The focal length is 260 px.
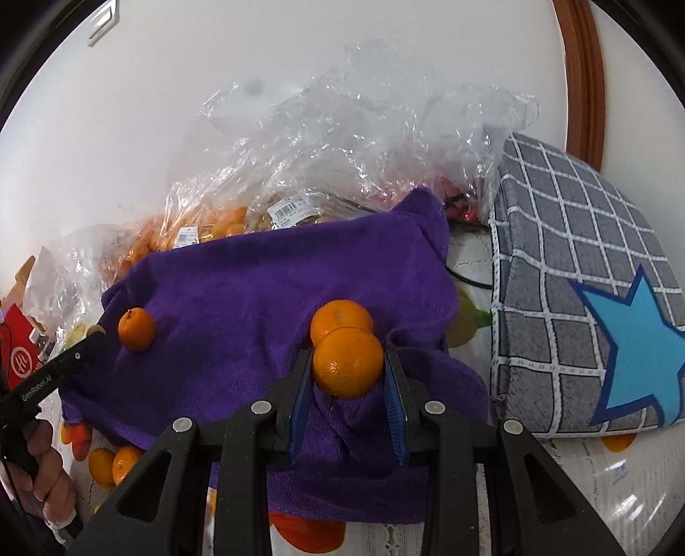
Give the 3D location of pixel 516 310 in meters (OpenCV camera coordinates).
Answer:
(0.111, 0.013, 0.148)

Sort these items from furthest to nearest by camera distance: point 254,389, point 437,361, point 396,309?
1. point 396,309
2. point 254,389
3. point 437,361

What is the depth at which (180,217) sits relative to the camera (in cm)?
32.0

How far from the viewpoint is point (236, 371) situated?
0.171m

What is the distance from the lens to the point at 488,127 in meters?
0.166

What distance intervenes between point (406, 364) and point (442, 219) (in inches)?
5.23

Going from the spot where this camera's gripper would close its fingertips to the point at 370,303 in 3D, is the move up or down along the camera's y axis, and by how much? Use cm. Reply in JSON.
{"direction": "up", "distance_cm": 2.6}

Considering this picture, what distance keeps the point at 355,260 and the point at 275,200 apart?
0.129 m

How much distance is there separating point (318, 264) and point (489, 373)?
168mm

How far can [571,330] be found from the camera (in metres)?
0.125

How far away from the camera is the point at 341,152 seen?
26.9 cm

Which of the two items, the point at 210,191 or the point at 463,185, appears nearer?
the point at 463,185

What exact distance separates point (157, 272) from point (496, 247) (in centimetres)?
36.4

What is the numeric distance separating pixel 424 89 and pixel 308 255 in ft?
0.606

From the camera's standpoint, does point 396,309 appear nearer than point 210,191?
Yes

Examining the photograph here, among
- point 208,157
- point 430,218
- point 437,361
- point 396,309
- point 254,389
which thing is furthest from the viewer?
point 208,157

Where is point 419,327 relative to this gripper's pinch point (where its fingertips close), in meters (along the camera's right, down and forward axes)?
(0.040, -0.015, 0.016)

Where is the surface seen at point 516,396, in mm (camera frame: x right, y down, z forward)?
(88, 55, 109)

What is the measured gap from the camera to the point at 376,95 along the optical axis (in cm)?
18.1

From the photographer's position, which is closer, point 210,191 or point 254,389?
point 254,389

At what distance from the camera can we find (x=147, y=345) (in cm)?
19.0

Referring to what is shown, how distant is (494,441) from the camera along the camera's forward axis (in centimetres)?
6.1

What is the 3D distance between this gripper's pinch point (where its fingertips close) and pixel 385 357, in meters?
0.027

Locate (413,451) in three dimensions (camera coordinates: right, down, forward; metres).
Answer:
(0.018, 0.045, 0.062)

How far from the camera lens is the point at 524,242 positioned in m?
0.163

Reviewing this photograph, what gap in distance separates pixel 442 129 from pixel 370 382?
0.207 metres

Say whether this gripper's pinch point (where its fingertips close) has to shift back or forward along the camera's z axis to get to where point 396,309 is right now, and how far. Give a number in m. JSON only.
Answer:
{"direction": "forward", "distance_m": 0.050}
